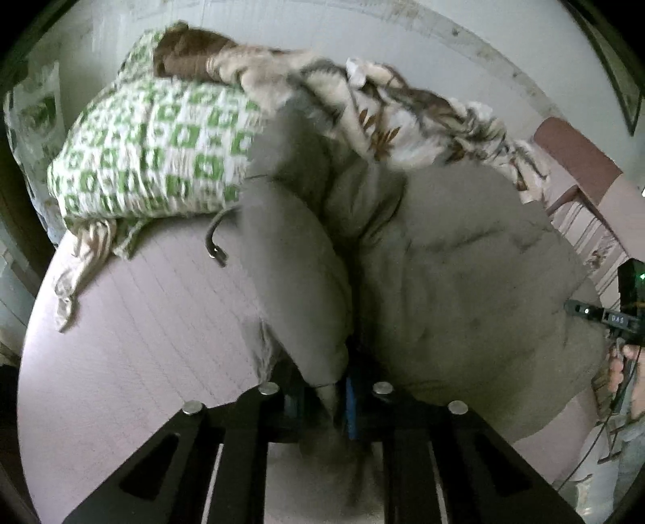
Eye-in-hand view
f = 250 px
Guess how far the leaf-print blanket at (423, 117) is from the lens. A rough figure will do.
Approx. 0.44 m
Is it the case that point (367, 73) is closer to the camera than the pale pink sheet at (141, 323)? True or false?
False
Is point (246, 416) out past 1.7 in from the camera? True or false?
True
